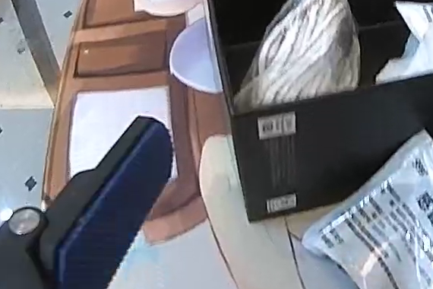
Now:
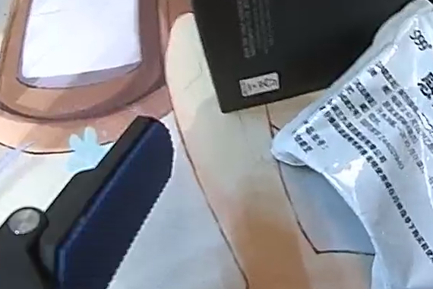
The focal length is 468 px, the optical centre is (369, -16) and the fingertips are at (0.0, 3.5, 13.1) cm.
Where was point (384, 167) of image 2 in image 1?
[387, 261]
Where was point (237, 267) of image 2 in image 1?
out of view
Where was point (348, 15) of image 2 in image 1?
[357, 151]
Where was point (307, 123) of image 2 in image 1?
[330, 225]
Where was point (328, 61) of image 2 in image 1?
[340, 183]
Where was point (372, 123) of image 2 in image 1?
[380, 228]
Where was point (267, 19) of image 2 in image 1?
[292, 160]
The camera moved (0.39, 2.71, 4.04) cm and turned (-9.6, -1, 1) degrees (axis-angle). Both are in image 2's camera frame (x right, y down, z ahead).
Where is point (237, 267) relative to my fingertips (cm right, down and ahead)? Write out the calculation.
Same point in image 1: out of view, so can't triangulate
Depth by eye ≈ 11.1 cm
Right of the camera ≈ -3.7 cm
Down from the camera ≈ 8.0 cm
From the fingertips = (right, down, depth) - fingertips = (-3.7, 8.0, 11.1) - (0.0, 3.5, 13.1) = (-3.7, 4.5, -2.0) cm
Between the fingers? no
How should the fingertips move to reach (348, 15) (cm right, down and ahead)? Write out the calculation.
Same point in image 1: (357, 151)
Lens distortion: too large to triangulate
Depth by eye ≈ 14.0 cm
Right of the camera = (x - centre x) · depth / focal length = (348 - 369) · 14.0 / 468 = -0.6 cm
Down from the camera = (y - centre y) · depth / focal length = (15 - (-16)) · 14.0 / 468 = 0.9 cm
From the fingertips = (right, down, depth) - fingertips = (-0.6, 0.9, 14.0) - (0.0, 3.5, 13.1) = (-0.6, -2.6, 0.9) cm
Between the fingers? no
